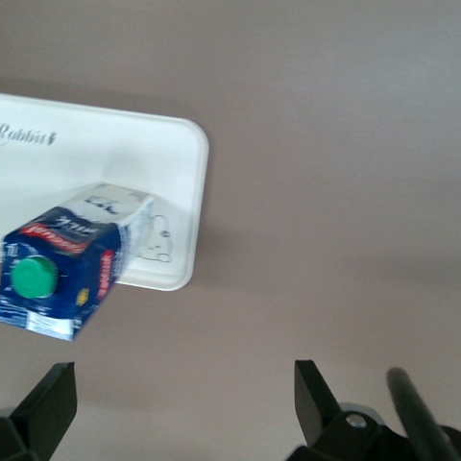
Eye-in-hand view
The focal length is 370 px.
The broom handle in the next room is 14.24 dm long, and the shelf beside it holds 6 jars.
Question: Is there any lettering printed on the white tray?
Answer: Yes, the word "Rabbit" is printed on it.

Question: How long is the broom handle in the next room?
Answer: The broom handle is 14.24 dm long.

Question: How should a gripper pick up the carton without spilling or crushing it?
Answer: Grip it gently across its opposite flat sides and keep the cap closed while lifting.

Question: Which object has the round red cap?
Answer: The carton, but its cap is green.

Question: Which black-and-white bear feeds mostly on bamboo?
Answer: The giant panda feeds mostly on bamboo.

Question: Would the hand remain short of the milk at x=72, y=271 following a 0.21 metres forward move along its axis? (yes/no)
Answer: No

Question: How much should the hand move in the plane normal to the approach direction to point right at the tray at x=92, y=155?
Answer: Left by 0.130 metres, up by 0.119 metres

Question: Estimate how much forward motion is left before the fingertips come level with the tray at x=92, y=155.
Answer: 0.308 metres

